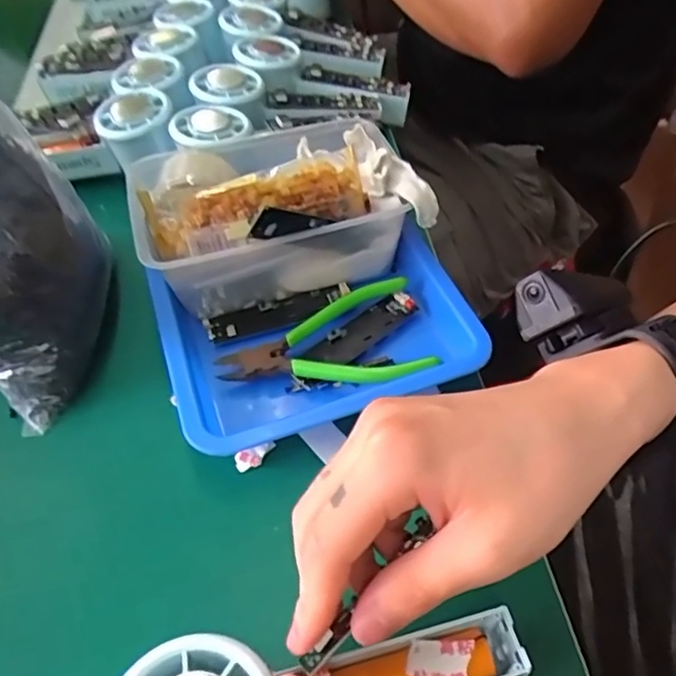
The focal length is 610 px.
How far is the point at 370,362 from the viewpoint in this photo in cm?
36.1

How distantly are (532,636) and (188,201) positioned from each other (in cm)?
28.1

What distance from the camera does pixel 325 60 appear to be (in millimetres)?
550

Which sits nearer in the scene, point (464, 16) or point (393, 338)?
point (393, 338)

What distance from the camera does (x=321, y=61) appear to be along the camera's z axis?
0.543 m

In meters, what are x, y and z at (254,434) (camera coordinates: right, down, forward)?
(-0.042, 0.049, 0.312)

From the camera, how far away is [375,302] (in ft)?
1.263

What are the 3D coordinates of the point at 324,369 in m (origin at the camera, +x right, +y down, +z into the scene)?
(-0.007, 0.018, 0.343)

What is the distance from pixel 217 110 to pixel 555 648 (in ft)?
1.321

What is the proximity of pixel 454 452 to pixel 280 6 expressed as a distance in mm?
549

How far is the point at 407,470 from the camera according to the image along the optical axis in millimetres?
202

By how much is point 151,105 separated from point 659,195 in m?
0.926

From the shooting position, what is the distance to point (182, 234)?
355mm

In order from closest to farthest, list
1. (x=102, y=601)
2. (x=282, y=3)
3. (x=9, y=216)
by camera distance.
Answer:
(x=9, y=216) < (x=102, y=601) < (x=282, y=3)

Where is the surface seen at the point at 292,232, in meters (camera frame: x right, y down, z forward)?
(-0.025, -0.059, 0.347)

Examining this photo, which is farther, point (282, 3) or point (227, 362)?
point (282, 3)

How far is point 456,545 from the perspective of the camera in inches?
8.12

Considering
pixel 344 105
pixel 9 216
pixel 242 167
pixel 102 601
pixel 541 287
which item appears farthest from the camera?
pixel 344 105

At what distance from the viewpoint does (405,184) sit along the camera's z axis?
14.34 inches

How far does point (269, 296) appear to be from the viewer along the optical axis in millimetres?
393

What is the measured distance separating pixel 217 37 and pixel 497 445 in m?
0.490

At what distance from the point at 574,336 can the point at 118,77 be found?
15.94 inches

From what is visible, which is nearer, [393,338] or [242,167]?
[393,338]
